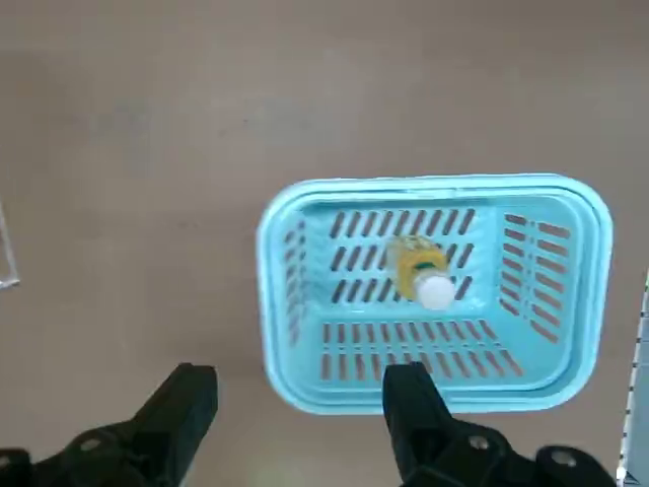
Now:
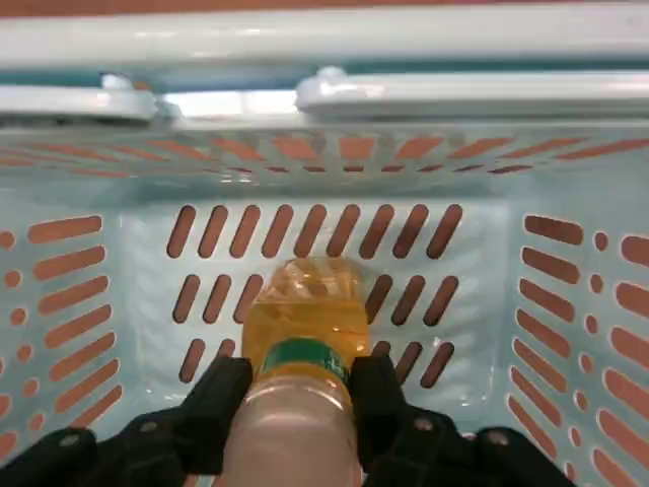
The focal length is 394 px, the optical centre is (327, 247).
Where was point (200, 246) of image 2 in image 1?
[346, 231]
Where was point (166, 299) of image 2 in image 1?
[327, 260]
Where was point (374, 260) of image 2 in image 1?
[433, 236]
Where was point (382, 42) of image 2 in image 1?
[472, 184]
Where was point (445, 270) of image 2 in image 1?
[467, 240]
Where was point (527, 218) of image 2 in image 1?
[505, 215]
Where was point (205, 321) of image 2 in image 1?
[347, 269]
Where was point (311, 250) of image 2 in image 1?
[401, 232]
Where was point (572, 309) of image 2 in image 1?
[523, 252]
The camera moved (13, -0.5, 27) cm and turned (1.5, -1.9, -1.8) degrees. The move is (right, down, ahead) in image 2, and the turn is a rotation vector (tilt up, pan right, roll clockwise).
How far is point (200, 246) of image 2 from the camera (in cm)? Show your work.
Match in image 1: (346, 231)
Lens distortion: small
With the camera's turn undone = (346, 231) rotated by (-1.5, 1.9, 1.8) degrees = (359, 242)
Parallax in x = 359 - 200 = 159 px
Pixels from centre = 359 - 327 = 32 px
Depth = (focal length · move right - pixels from centre · move ahead) / parallax = (394 · 13 - 32 · 27) / 159 = (5122 - 864) / 159 = 4258 / 159 = 26.8 cm
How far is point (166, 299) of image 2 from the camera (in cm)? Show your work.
Match in image 1: (327, 260)
Lens distortion: small
With the camera's turn undone = (327, 260) rotated by (-1.5, 1.9, 1.8) degrees = (340, 271)
Parallax in x = 340 - 166 = 174 px
Pixels from centre = 340 - 327 = 13 px
Depth = (focal length · move right - pixels from centre · move ahead) / parallax = (394 · 13 - 13 · 27) / 174 = (5122 - 351) / 174 = 4771 / 174 = 27.4 cm
